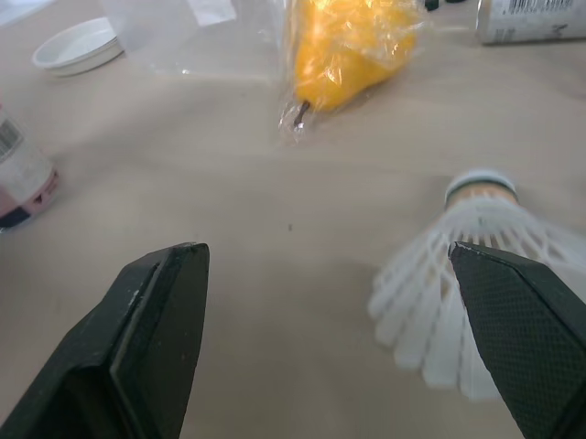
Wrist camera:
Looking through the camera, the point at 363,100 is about 23.4 centimeters away.
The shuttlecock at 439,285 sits 13.6 centimeters from the camera.
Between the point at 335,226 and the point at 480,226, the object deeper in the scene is the point at 335,226.
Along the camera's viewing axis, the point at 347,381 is 11.8 centimeters out.
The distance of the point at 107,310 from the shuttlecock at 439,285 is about 11.6 centimeters.
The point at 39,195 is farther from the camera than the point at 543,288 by 15.9 centimeters.
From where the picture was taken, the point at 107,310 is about 6.2 centimeters away.
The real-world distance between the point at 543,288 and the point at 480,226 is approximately 8.0 centimeters.
